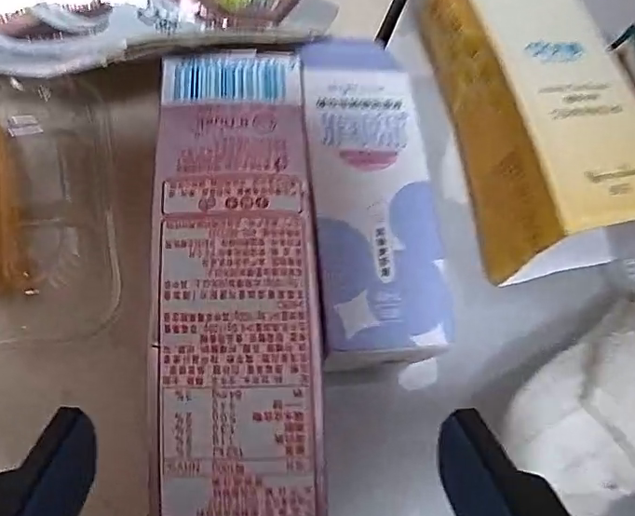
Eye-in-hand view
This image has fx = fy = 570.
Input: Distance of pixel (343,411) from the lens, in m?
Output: 0.169 m
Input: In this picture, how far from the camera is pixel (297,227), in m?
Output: 0.128 m
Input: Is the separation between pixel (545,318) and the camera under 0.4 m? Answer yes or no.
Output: yes
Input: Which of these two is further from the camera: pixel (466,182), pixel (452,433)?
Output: pixel (466,182)
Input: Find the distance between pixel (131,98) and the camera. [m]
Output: 0.194 m
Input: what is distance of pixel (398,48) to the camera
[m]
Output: 0.220 m
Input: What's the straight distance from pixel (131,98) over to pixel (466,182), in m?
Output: 0.124 m
